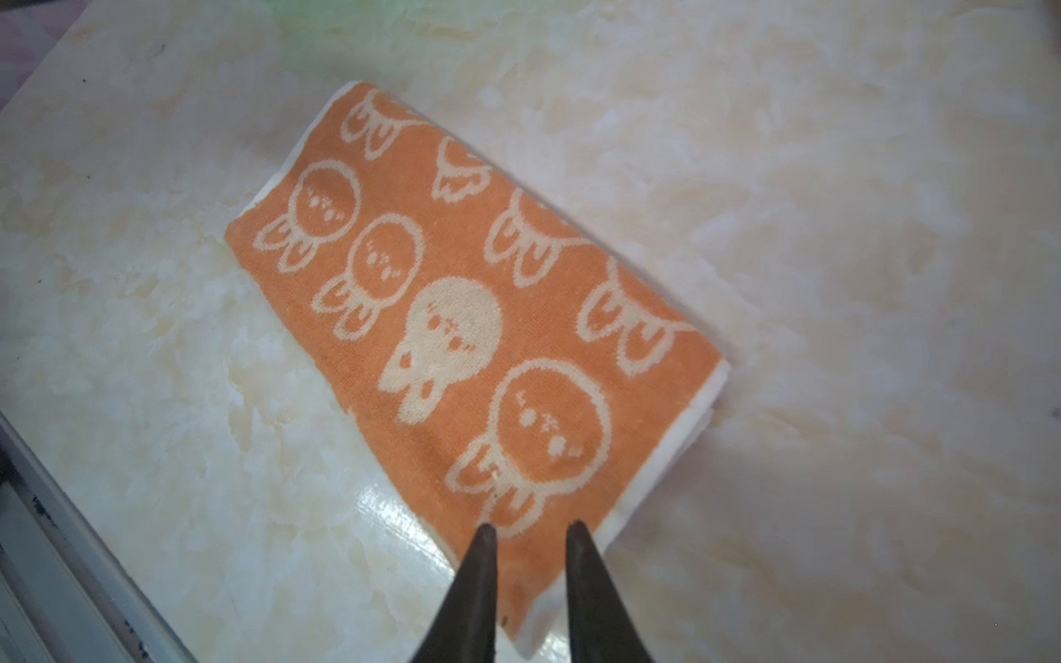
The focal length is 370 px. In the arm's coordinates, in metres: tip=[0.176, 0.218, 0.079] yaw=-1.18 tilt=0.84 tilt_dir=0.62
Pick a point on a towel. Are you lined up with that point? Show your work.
Towel: at (476, 310)
Going straight down, the gripper lands at: (548, 525)
Error right in the image ~ -0.033 m
Error up in the image ~ 0.081 m
Image right, in the arm's axes = (cos(yaw), sin(yaw)) = (cos(-1.18), sin(-1.18)) = (0.381, -0.925)
Image up, in the arm's axes = (-sin(yaw), cos(yaw)) = (0.925, 0.381)
Move = error right * image right + error up * image up = -0.033 * (0.381, -0.925) + 0.081 * (0.925, 0.381) = (0.062, 0.061) m
Goal = tip + move = (0.176, 0.218) + (0.062, 0.061) = (0.238, 0.279) m
Distance to move = sqrt(0.062**2 + 0.061**2) = 0.087 m
Lined up (within 0.02 m)? 0.087 >= 0.02, so no
